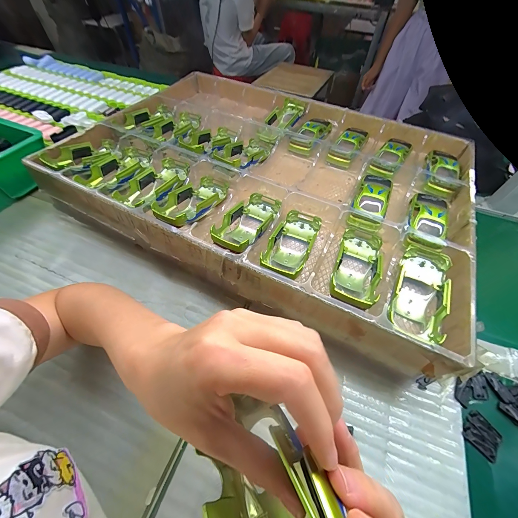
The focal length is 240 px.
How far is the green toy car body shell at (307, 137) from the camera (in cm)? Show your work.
Endpoints: (324, 120), (292, 152)
True span ~ 9.5 cm
Apparent span = sqrt((324 - 292)**2 + (152 - 120)**2) = 45 px
Depth = focal length * true span / apparent span = 240 * 9.5 / 45 = 50.7 cm
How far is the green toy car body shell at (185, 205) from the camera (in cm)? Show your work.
Endpoints: (161, 220), (225, 183)
True span ~ 11.4 cm
Apparent span = sqrt((225 - 161)**2 + (220 - 183)**2) = 74 px
Depth = focal length * true span / apparent span = 240 * 11.4 / 74 = 37.0 cm
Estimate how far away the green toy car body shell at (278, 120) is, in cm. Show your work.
Endpoints: (302, 101), (263, 140)
True span ~ 11.9 cm
Apparent span = sqrt((302 - 263)**2 + (140 - 101)**2) = 55 px
Depth = focal length * true span / apparent span = 240 * 11.9 / 55 = 51.9 cm
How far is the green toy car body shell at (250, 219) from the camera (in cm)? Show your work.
Endpoints: (220, 246), (271, 198)
True span ~ 10.2 cm
Apparent span = sqrt((271 - 220)**2 + (246 - 198)**2) = 70 px
Depth = focal length * true span / apparent span = 240 * 10.2 / 70 = 35.0 cm
